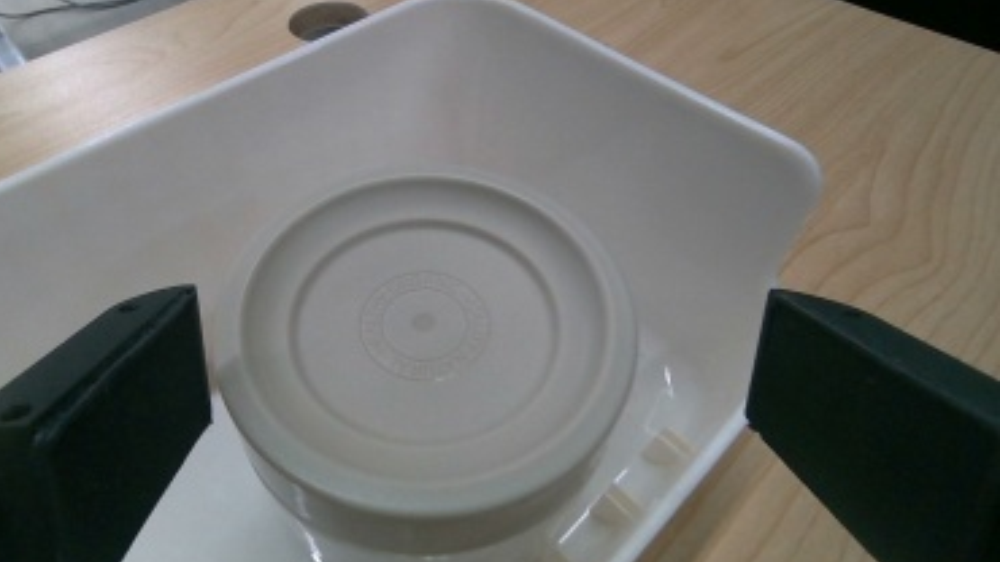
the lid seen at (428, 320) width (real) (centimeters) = 7.4
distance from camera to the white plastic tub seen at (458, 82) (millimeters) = 199
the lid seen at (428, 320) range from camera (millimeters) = 114
